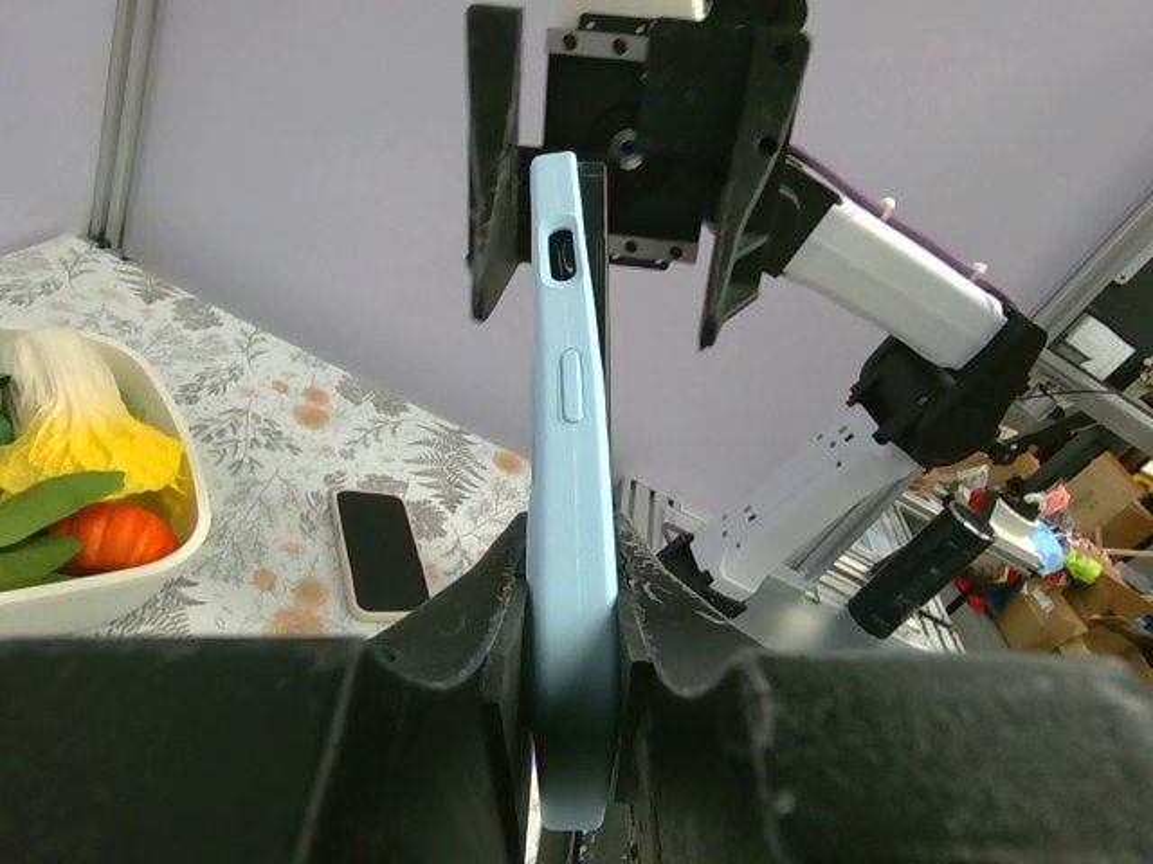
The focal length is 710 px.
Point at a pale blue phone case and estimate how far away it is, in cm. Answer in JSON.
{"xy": [573, 684], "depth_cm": 9.3}
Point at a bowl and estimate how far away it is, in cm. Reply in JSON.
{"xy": [90, 602], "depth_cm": 44.8}
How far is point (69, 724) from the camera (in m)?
0.032
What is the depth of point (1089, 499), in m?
3.957
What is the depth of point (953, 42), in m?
0.653
